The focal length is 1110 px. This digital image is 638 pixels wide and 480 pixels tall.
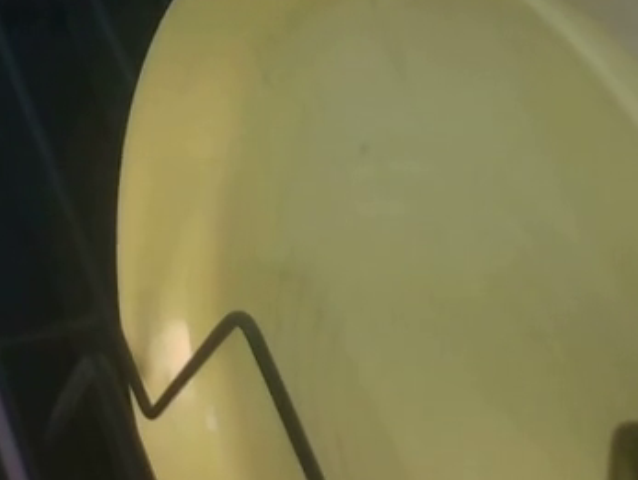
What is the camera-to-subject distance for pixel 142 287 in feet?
0.854

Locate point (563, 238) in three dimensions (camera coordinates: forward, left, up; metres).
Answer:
(0.169, -0.038, 0.000)

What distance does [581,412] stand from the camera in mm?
171

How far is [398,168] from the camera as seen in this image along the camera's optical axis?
199mm

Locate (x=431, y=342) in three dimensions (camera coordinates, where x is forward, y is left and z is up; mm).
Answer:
(198, -20, -19)

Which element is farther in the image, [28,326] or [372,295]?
[28,326]

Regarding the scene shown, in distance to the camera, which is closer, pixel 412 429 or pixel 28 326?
pixel 412 429

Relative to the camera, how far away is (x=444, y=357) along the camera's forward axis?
196 millimetres

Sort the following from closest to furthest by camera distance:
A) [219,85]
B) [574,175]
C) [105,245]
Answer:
[574,175], [219,85], [105,245]

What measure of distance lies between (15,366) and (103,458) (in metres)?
0.032

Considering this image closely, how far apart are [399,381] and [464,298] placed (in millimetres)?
25

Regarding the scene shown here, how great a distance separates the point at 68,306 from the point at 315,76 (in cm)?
11.4

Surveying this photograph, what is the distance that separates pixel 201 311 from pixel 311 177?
0.054 meters

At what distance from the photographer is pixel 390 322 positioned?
0.678 ft

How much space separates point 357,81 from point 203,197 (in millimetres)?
59

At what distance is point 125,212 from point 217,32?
5.4cm

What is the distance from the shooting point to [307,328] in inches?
8.94

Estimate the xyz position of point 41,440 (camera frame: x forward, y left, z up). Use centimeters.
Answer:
(27.1, 6.7, -4.9)

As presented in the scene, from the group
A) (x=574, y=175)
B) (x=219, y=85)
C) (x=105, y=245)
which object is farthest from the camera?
(x=105, y=245)

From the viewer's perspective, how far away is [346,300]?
216 mm

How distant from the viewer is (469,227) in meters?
0.187

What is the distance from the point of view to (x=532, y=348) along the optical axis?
0.178 meters

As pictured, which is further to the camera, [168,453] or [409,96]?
[168,453]
